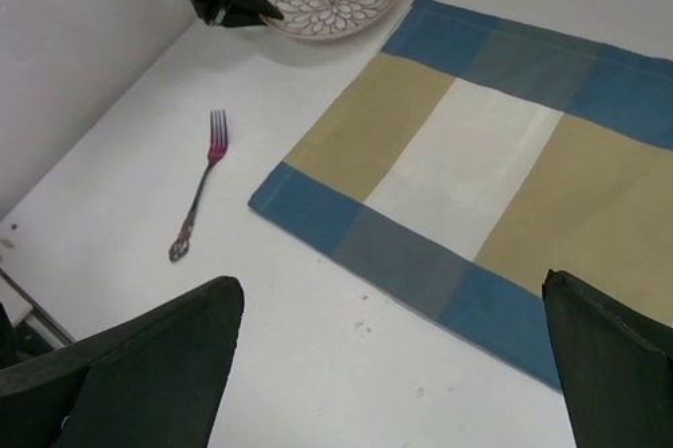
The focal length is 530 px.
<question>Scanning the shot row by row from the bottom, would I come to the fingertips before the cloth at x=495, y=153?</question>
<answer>yes</answer>
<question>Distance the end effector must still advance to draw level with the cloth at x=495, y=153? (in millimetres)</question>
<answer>329 mm</answer>
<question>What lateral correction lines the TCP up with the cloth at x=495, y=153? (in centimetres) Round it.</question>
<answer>right 10 cm</answer>
